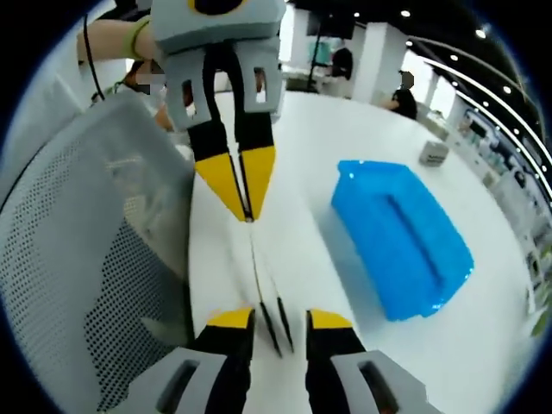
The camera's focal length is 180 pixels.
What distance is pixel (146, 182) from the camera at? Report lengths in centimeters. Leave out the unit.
16.4
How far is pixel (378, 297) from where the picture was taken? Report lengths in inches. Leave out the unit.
5.6
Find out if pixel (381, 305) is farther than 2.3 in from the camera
yes
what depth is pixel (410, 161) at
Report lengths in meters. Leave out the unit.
0.334
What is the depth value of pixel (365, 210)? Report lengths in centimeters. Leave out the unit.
14.9
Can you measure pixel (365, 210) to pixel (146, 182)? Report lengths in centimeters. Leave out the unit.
22.8
